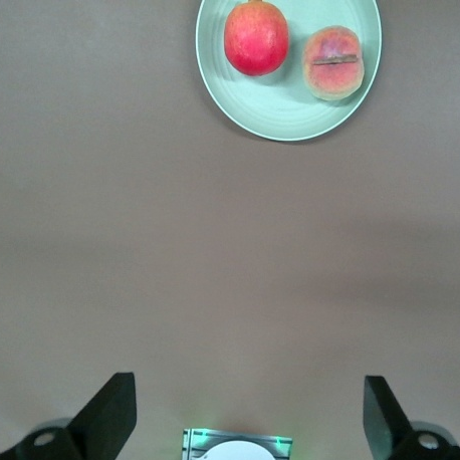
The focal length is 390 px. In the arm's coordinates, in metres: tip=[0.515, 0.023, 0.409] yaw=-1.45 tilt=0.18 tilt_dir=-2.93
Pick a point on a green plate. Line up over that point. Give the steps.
Green plate: pixel (272, 104)
Where the gripper would land: (262, 200)
Offset right in the picture ~ 0.017 m
Offset up in the picture ~ 0.128 m
Picture right, in the arm's axes = (cos(yaw), sin(yaw)) = (cos(-1.45), sin(-1.45)) = (0.121, -0.993)
Picture up, in the arm's axes = (-sin(yaw), cos(yaw)) = (0.993, 0.121)
Move = offset right * picture right + offset up * picture up = 0.017 * (0.121, -0.993) + 0.128 * (0.993, 0.121) = (0.129, -0.001) m
New position = tip + move = (0.515, 0.023) + (0.129, -0.001) = (0.644, 0.022) m
Distance to move = sqrt(0.129**2 + (-0.001)**2) = 0.129 m
Already lined up (within 0.02 m)? 0.129 >= 0.02, so no
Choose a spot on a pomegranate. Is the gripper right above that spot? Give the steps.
Pomegranate: pixel (257, 34)
Where the gripper would land: (262, 200)
Offset right in the picture ~ 0.000 m
Offset up in the picture ~ 0.198 m
Picture right, in the arm's axes = (cos(yaw), sin(yaw)) = (cos(-1.45), sin(-1.45)) = (0.121, -0.993)
Picture up, in the arm's axes = (-sin(yaw), cos(yaw)) = (0.993, 0.121)
Move = offset right * picture right + offset up * picture up = 0.000 * (0.121, -0.993) + 0.198 * (0.993, 0.121) = (0.197, 0.024) m
New position = tip + move = (0.515, 0.023) + (0.197, 0.024) = (0.712, 0.047) m
Distance to move = sqrt(0.197**2 + 0.024**2) = 0.198 m
Lined up (within 0.02 m)? 0.198 >= 0.02, so no
